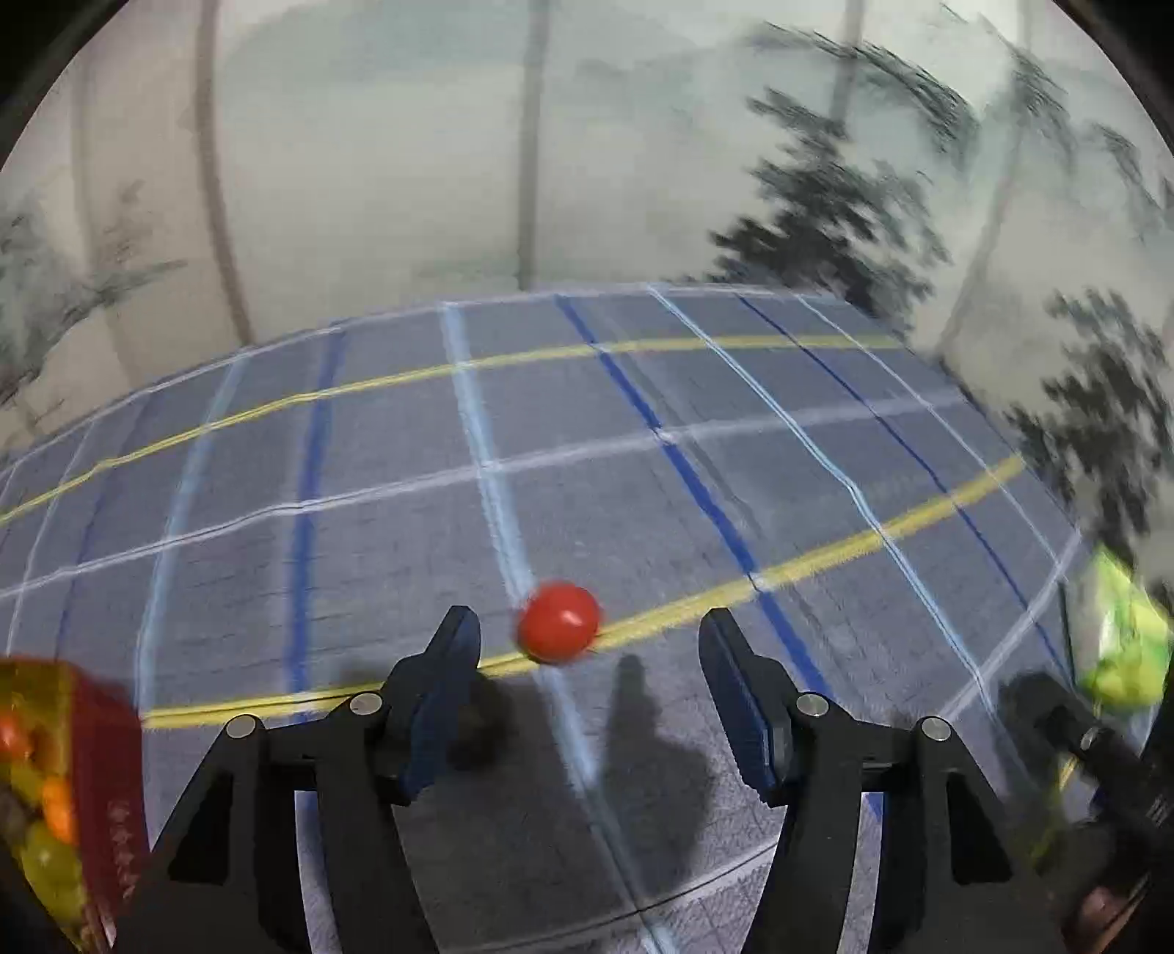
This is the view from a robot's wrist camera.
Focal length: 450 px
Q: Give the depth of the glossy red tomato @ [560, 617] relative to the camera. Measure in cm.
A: 16.3 cm
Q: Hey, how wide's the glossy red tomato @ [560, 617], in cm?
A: 2.9 cm
